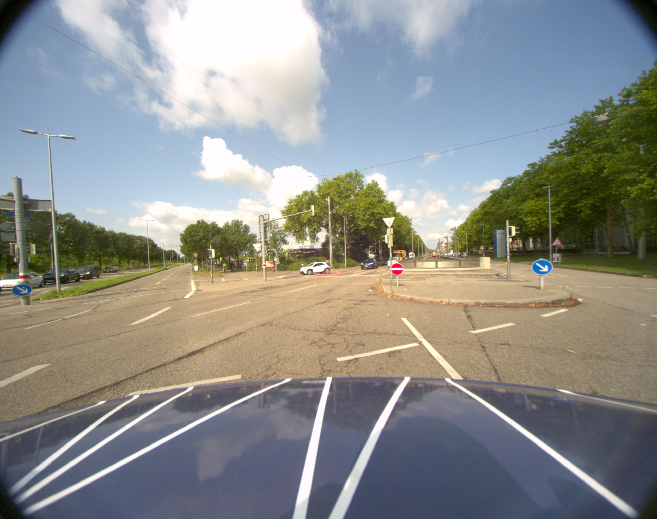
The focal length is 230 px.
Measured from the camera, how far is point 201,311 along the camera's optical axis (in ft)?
29.8

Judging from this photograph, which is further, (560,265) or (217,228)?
(217,228)

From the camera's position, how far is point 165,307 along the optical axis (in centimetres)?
1035

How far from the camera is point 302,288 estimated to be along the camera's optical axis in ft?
49.6

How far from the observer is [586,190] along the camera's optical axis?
2488 centimetres

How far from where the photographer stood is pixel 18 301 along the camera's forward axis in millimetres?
13615

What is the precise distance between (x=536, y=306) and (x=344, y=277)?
13.6 meters

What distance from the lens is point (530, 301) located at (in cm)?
828

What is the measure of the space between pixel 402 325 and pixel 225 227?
140 feet

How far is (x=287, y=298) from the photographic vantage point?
11.3m

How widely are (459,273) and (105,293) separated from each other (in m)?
25.7

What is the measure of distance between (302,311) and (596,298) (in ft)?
38.7

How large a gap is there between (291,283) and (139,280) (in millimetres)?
20271

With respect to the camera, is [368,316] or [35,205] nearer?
[368,316]

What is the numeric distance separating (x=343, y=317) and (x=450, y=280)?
10400 millimetres

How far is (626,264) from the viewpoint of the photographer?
20.7 metres

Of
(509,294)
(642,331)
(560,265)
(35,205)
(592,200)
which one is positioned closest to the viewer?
(642,331)

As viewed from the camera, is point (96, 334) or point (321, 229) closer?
point (96, 334)

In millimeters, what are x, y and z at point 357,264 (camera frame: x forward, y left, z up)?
(39818, -4775, -407)

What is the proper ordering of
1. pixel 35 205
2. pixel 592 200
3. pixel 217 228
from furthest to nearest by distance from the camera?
1. pixel 217 228
2. pixel 592 200
3. pixel 35 205

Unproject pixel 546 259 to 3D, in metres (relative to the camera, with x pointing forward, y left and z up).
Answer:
(33.33, -31.32, 0.31)

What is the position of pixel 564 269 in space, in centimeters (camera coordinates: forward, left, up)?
(2174, -2213, -66)

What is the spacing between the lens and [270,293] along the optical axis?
43.7 ft
